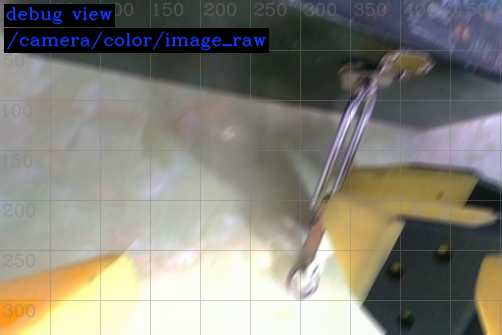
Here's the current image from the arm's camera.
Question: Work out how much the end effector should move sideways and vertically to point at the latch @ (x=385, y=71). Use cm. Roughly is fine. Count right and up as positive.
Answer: [3, 2]

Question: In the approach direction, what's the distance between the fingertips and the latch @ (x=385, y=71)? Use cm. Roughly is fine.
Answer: 7

